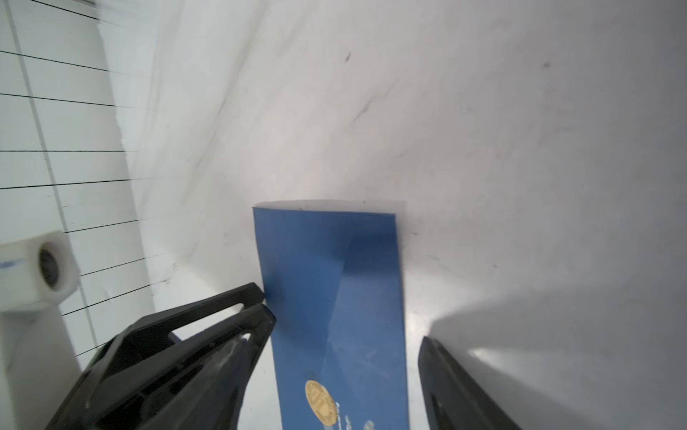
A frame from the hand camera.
> How far laterally do the gripper fingers have to travel to be aligned with the envelope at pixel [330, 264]? [m]
Left 0.003 m
> Distance the end effector must still advance to draw even with the envelope?
A: 0.029 m B: 0.084 m C: 0.059 m D: 0.042 m
D
> Up or down, and how much, to bring the fingers in line with the envelope in the wrist camera picture? [m]
Up 0.008 m
